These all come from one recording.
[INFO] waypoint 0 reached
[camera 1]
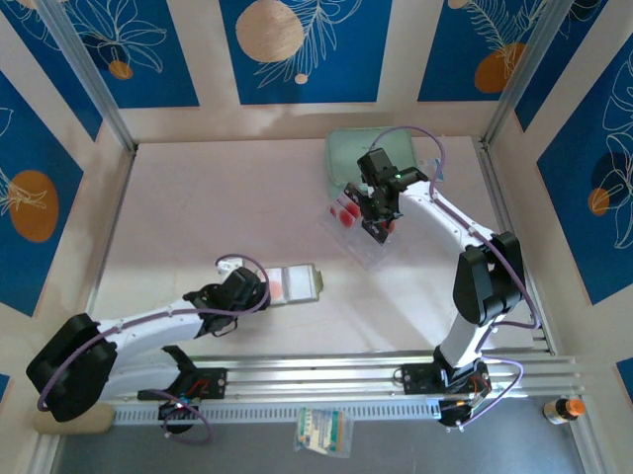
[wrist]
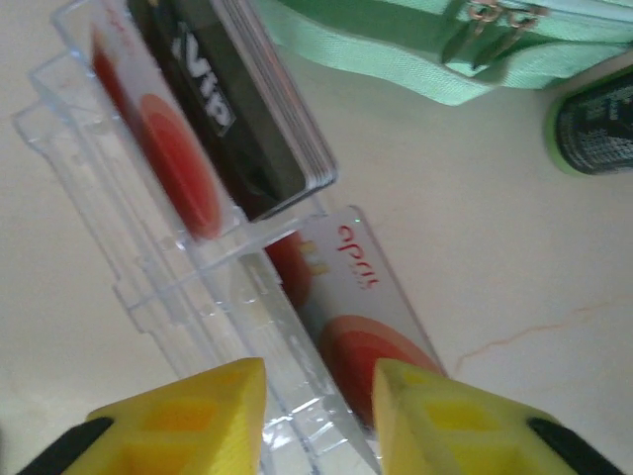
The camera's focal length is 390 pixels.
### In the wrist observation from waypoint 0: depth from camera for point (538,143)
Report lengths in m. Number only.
0.218

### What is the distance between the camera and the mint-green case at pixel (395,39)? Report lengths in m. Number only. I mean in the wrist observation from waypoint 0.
0.157

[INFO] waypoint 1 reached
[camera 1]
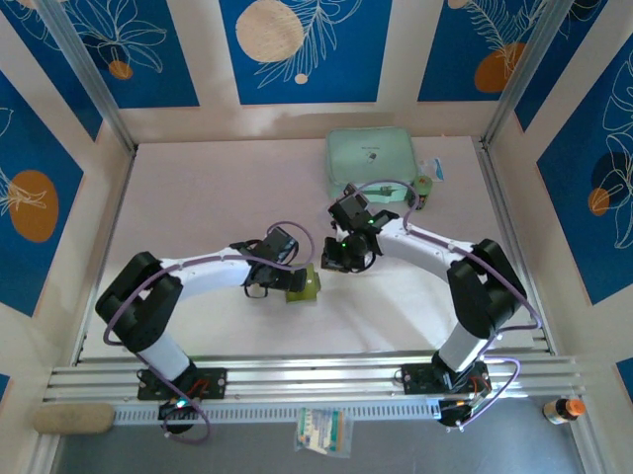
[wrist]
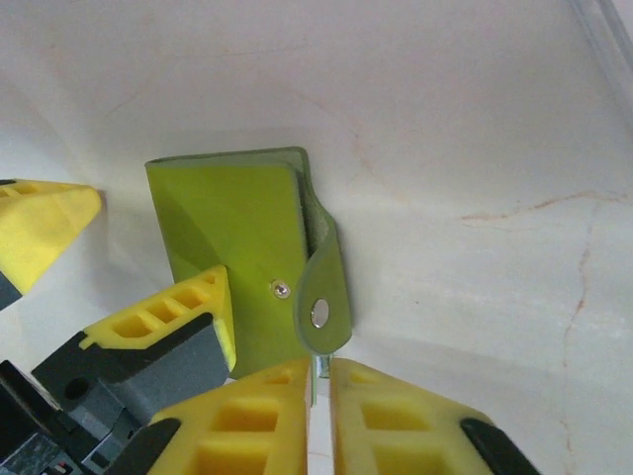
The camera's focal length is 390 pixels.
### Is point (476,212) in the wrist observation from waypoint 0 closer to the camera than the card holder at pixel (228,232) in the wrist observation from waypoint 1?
No

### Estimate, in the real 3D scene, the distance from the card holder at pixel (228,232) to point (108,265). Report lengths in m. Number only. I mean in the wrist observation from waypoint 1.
0.121

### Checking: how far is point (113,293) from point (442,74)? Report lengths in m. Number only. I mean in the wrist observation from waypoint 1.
0.228

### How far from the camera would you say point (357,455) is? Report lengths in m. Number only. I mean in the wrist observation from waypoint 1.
0.055

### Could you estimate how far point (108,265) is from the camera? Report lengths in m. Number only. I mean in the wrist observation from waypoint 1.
0.237

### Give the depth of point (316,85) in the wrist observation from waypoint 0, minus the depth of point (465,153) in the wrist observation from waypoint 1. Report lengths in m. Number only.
0.087

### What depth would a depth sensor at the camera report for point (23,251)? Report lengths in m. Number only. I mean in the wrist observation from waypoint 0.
0.202

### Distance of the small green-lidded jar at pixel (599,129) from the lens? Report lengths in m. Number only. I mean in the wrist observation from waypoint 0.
0.184

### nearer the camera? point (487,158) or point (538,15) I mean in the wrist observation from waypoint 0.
point (538,15)

